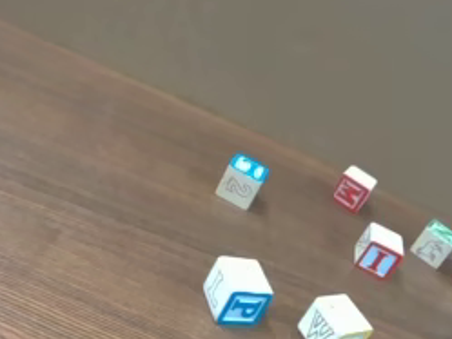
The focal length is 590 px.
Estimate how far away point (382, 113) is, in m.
0.614
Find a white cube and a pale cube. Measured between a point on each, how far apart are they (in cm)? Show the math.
White cube: pixel (333, 325), depth ≈ 36.6 cm
Pale cube: pixel (244, 176), depth ≈ 48.1 cm
Gap across the image ≈ 10.4 cm
Depth gap = 48.1 - 36.6 = 11.5 cm
Total distance = sqrt(gap across the image^2 + depth gap^2) = sqrt(10.4^2 + 11.5^2) = 15.5 cm
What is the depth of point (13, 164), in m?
0.415
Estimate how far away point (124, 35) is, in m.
0.607
